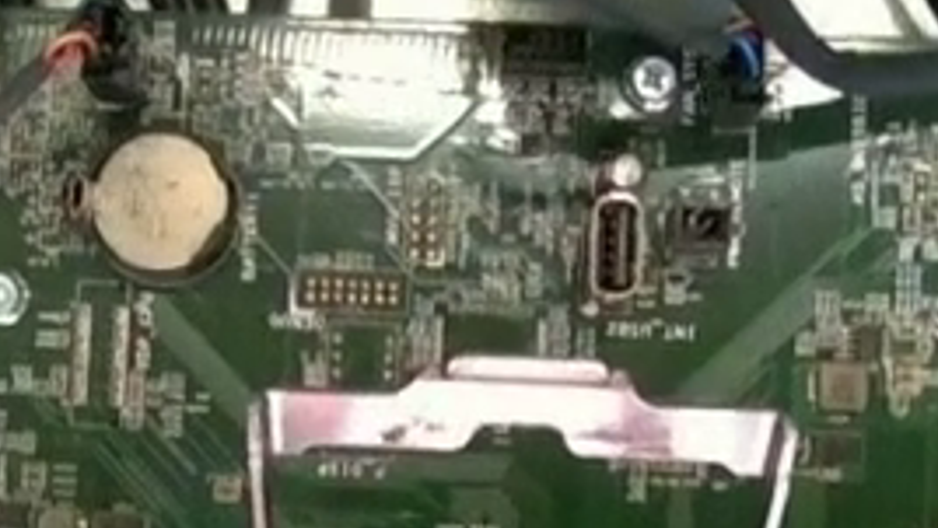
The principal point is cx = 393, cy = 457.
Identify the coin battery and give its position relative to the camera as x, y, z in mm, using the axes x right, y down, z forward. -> (-35, -36, 201)
